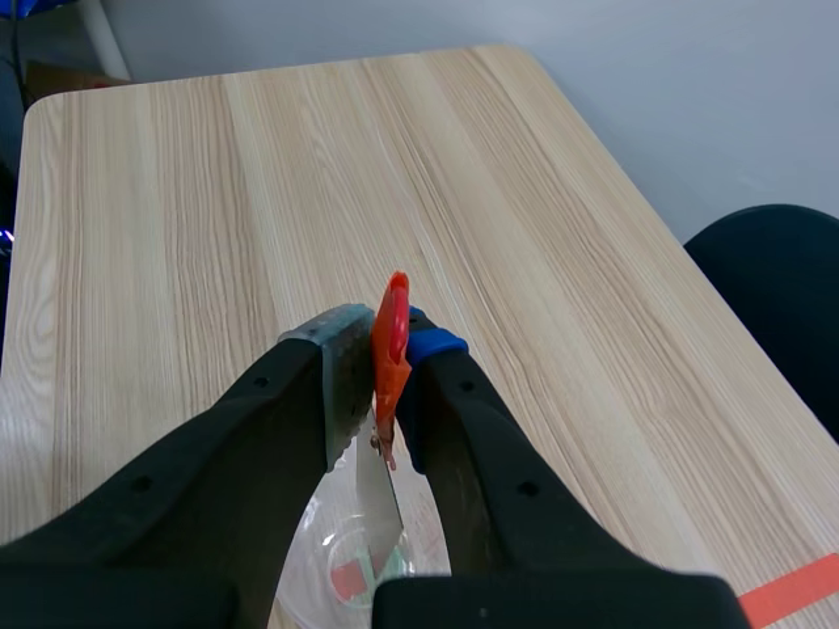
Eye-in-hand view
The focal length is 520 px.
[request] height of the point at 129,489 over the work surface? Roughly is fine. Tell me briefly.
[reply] It's 0.30 m up.
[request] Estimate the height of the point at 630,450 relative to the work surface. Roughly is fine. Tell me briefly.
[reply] It's 0.00 m up.
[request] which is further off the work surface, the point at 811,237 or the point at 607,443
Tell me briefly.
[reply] It's the point at 811,237.
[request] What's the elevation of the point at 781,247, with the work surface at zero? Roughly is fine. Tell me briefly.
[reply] Its height is 0.05 m.
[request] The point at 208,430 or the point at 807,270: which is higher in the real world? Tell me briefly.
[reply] It's the point at 208,430.
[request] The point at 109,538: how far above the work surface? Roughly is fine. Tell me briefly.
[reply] It's 0.30 m up.
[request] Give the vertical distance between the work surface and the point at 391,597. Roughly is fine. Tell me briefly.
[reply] It's 0.32 m up.
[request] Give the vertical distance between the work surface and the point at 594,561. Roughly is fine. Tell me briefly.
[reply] Its height is 0.31 m.
